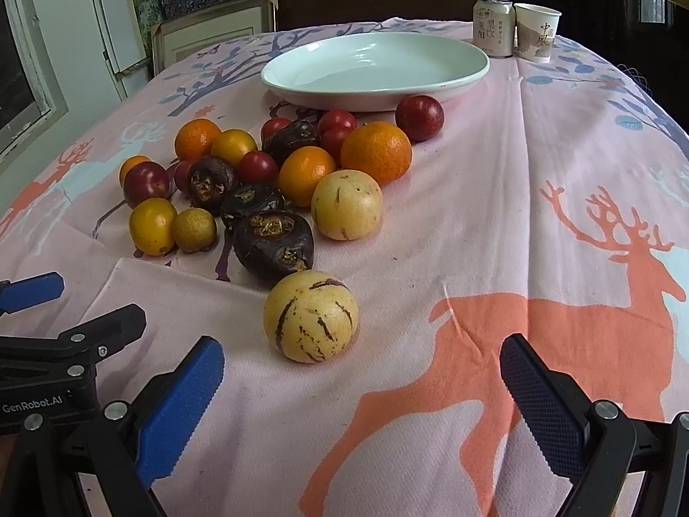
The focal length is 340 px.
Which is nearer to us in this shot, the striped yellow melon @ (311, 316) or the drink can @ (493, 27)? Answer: The striped yellow melon
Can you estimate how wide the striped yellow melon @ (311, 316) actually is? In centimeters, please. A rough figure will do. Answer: About 4 centimeters
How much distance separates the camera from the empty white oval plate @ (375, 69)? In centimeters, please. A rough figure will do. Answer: About 39 centimeters
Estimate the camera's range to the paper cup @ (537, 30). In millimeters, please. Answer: About 373 millimeters
